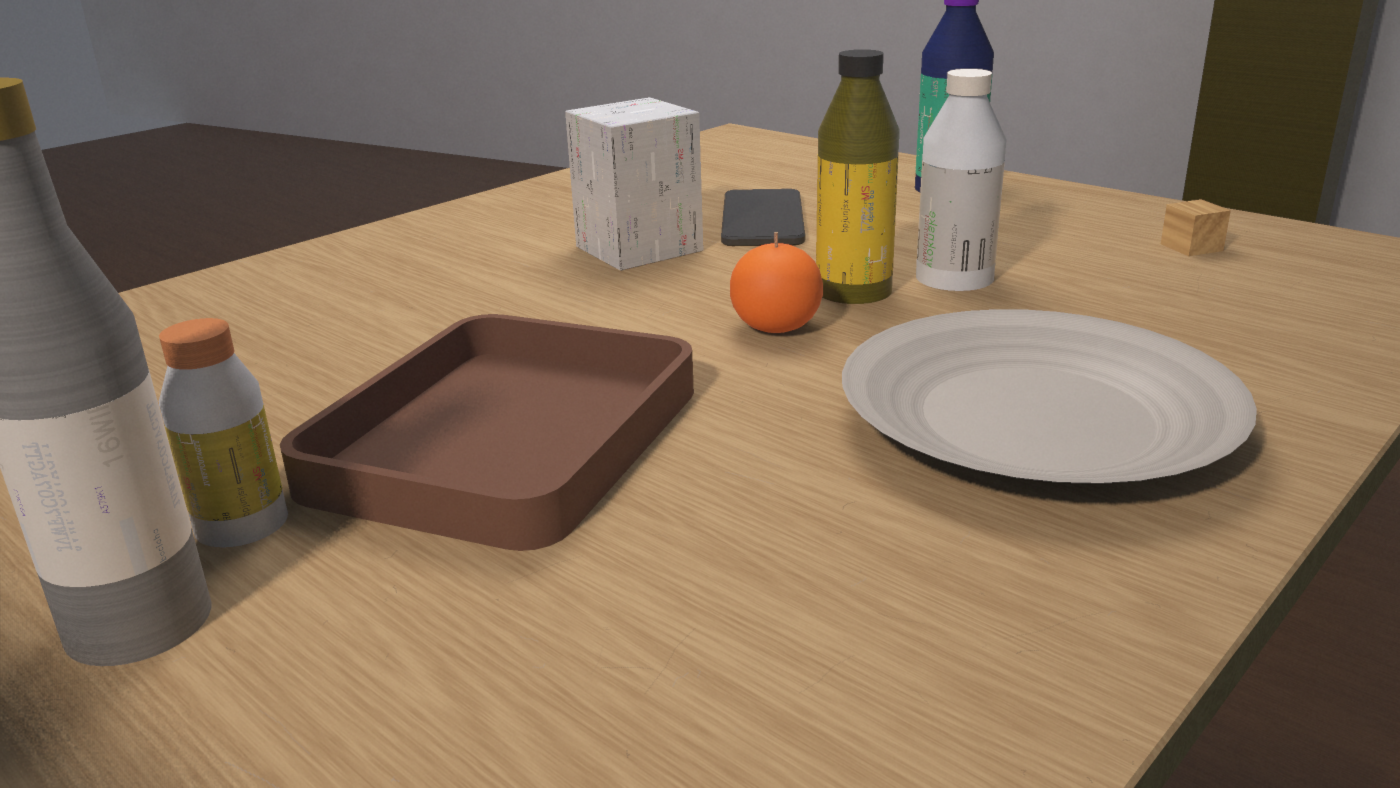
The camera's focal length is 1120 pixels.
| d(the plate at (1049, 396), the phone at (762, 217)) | 38 centimetres |
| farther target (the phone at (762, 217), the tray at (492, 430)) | the phone |
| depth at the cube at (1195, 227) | 87 centimetres |
